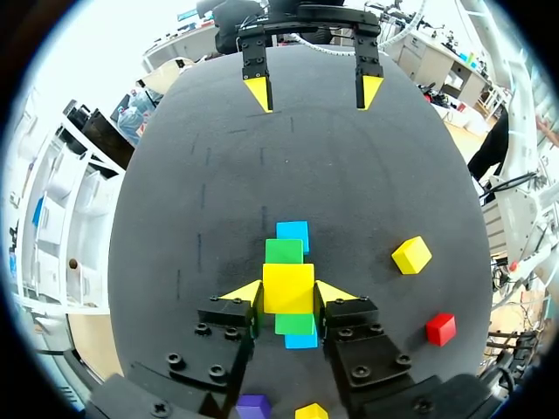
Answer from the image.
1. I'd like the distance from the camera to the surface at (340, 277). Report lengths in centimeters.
About 18.5 cm
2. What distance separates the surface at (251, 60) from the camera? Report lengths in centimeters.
About 12.2 cm
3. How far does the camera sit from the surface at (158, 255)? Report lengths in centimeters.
About 20.5 cm
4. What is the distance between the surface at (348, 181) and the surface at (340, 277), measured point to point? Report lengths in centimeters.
About 11.8 cm
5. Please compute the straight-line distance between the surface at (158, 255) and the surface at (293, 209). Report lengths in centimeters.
About 19.7 cm
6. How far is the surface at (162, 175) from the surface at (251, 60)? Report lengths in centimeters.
About 22.8 cm
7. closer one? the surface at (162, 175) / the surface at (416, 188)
The surface at (416, 188)
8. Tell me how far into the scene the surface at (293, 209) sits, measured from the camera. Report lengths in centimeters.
About 21.4 cm
